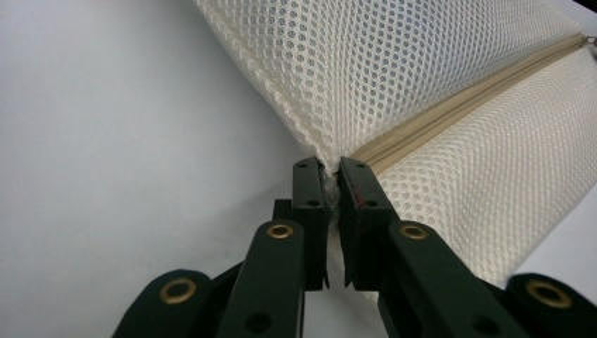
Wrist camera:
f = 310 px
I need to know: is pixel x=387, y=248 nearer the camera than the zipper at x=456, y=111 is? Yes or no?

yes

